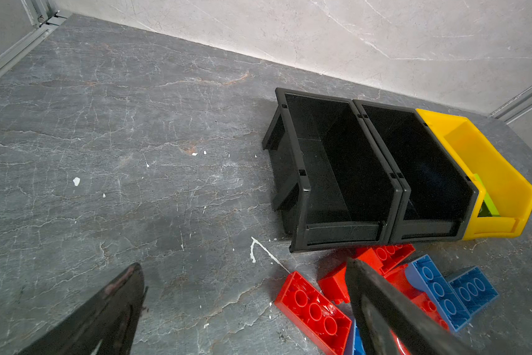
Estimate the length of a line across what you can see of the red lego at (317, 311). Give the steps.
Physical size ≈ 3.6 cm
Edge pixels: (301, 330), (328, 300)
Apparent size = √((328 − 301)² + (330 − 300)²) = 40 px
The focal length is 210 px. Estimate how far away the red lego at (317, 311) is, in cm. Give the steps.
Distance from the camera = focal length × physical size ÷ apparent size = 210 × 3.6 ÷ 40 = 18.9 cm
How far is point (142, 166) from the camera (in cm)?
25.6
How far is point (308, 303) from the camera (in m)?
0.20
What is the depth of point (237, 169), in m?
0.29
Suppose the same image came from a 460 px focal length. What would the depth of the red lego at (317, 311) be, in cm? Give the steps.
Distance from the camera = focal length × physical size ÷ apparent size = 460 × 3.6 ÷ 40 = 41.4 cm
